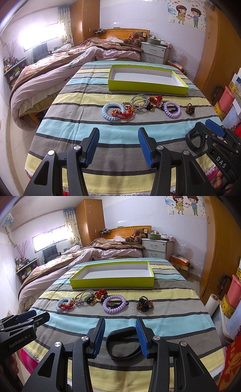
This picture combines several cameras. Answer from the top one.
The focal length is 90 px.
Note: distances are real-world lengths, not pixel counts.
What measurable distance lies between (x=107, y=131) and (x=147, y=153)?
0.111 meters

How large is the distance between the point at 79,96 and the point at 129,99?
0.143m

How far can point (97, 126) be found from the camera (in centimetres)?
18.2

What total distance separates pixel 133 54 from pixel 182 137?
123.9 centimetres

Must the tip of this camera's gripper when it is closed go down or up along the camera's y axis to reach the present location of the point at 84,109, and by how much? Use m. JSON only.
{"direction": "up", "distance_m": 0.025}

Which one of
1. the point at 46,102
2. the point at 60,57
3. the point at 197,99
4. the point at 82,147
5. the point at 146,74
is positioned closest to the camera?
the point at 82,147

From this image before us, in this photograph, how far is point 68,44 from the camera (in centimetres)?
191.6

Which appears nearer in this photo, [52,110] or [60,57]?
[52,110]

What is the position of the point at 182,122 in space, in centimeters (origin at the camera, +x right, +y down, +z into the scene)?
(15.9, 4.2, 19.1)

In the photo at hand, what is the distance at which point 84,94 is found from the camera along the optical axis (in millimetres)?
256

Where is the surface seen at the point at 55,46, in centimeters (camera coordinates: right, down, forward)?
(-188.2, -174.3, 182.4)

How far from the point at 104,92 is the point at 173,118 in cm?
20.4

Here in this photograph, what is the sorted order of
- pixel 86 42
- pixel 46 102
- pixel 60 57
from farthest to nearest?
pixel 86 42
pixel 60 57
pixel 46 102

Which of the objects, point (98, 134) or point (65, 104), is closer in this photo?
point (98, 134)

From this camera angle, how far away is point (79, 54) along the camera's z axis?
34.87 inches

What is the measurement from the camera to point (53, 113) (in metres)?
0.198

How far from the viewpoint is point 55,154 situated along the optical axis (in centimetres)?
6.2

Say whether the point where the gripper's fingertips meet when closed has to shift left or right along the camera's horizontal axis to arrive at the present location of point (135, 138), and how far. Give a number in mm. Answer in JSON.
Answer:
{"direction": "right", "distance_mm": 30}

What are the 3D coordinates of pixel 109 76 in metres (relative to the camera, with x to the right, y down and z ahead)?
(-0.032, -0.094, 0.294)

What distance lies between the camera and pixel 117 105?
226 mm

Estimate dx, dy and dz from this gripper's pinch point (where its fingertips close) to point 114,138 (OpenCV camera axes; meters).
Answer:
(-0.009, 0.026, 0.035)

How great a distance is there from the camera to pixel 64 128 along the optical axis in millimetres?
171

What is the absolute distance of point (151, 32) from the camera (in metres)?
1.296

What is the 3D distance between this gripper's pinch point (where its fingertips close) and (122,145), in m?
0.044

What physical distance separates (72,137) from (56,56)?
5.042 ft

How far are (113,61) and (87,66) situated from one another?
0.478 feet

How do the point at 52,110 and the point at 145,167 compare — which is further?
the point at 52,110
